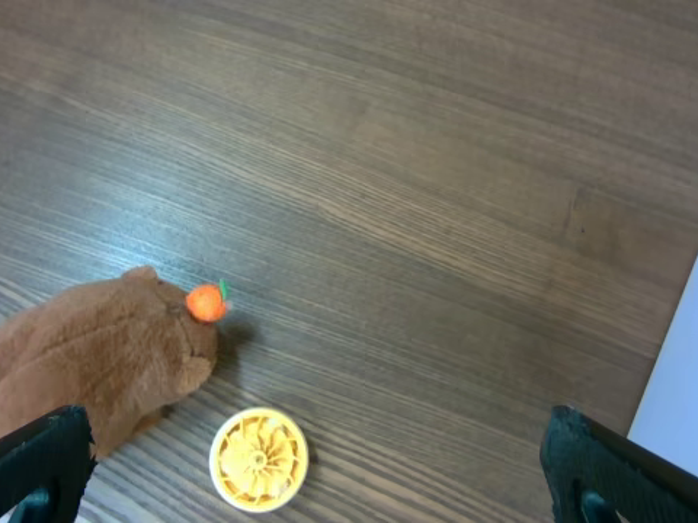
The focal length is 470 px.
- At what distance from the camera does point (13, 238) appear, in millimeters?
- about 285 millimetres
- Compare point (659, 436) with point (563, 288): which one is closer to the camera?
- point (659, 436)
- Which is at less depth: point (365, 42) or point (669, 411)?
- point (669, 411)
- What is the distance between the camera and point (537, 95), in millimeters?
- about 372 millimetres
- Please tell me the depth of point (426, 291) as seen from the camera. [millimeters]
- about 309 millimetres
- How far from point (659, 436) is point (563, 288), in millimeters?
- about 100 millimetres
